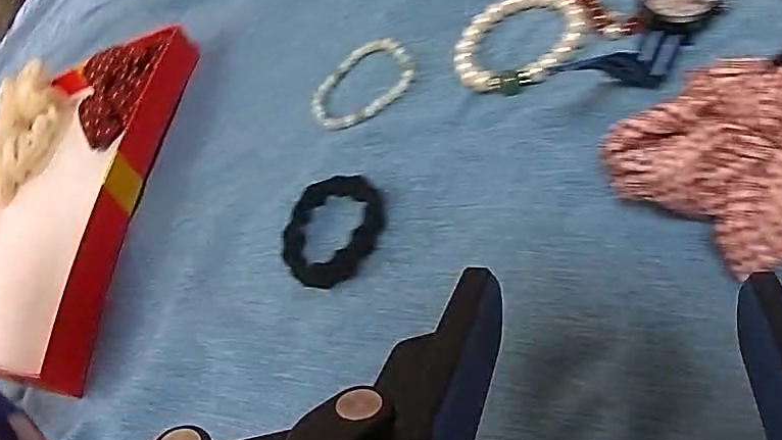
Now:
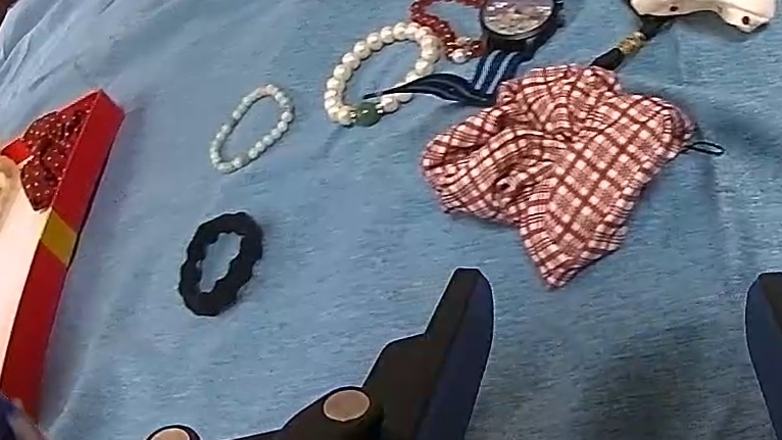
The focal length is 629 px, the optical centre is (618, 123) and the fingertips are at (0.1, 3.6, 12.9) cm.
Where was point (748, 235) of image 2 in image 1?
out of view
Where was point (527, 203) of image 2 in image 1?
[727, 199]
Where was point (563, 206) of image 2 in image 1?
[771, 206]
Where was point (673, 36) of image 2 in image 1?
out of view
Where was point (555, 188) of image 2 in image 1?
[765, 187]
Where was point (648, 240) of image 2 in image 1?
out of view
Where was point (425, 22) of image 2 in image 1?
out of view
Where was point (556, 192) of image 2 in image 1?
[765, 191]
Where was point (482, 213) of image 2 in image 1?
[673, 204]
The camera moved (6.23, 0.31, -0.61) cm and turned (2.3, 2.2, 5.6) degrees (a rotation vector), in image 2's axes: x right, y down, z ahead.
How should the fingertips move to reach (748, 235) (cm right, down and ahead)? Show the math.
Match in image 1: out of view, so can't triangulate
Estimated depth ≈ 19.9 cm
Right of the camera = (x − centre x) × depth ÷ focal length = (748 − 618) × 19.9 ÷ 629 = 4.1 cm
Down from the camera = (y − centre y) × depth ÷ focal length = (235 − 123) × 19.9 ÷ 629 = 3.5 cm
From the fingertips = (right, down, depth) − fingertips = (4.1, 3.5, 19.9) − (0.1, 3.6, 12.9) = (4.0, -0.1, 7.0) cm
Between the fingers? no
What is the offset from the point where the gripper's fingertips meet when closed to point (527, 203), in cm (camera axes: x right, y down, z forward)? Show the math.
Match in image 1: (727, 199)
Lens distortion: small
Corrected for the turn = (727, 199) rotated by (-2.3, -2.2, -5.6) degrees = (711, 214)
Disparity in x = 711 − 527 = 184 px
Pixels from centre = 711 − 618 = 93 px
Depth = (focal length × move right − pixels from centre × move ahead) ÷ disparity = (629 × 6.23 − 93 × (-0.61)) ÷ 184 = (3918.67 − (-56.73)) ÷ 184 = 3975.4 ÷ 184 = 21.6 cm
Right of the camera = (x − centre x) × depth ÷ focal length = (527 − 618) × 21.6 ÷ 629 = -3.1 cm
Down from the camera = (y − centre y) × depth ÷ focal length = (203 − 123) × 21.6 ÷ 629 = 2.7 cm
From the fingertips = (right, down, depth) − fingertips = (-3.1, 2.7, 21.6) − (0.1, 3.6, 12.9) = (-3.2, -0.9, 8.7) cm
Between the fingers? no
